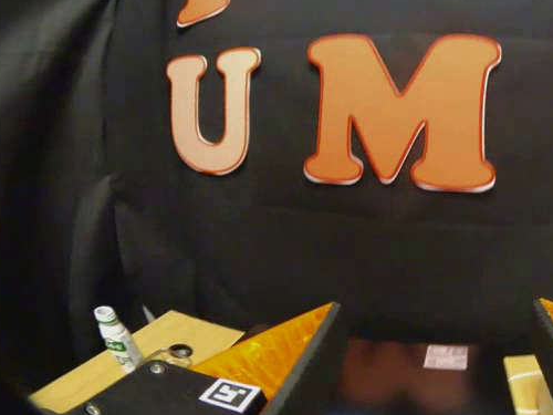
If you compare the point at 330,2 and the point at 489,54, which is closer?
the point at 489,54

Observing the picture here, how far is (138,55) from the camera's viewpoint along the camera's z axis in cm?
92.8

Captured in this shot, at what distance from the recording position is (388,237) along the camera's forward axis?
639 mm

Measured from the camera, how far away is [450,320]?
0.607 metres

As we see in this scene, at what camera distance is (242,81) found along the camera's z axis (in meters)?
0.741

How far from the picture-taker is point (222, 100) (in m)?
0.782

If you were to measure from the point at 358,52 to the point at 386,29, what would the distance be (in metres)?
0.073

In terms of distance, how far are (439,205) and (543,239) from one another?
203mm

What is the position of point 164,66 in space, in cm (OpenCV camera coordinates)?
(-33.3, -38.8, 87.4)

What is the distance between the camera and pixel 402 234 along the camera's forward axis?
2.051ft

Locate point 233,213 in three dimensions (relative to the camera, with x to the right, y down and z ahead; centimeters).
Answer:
(-9.6, 1.6, 81.0)

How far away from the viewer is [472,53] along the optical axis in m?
0.498

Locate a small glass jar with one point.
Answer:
(175, 353)

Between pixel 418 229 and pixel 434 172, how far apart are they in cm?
12.3

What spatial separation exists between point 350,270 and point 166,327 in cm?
44.5

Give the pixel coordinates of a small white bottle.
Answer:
(116, 338)

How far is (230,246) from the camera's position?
83.4cm

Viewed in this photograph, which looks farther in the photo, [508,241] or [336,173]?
[336,173]

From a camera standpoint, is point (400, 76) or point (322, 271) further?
point (322, 271)
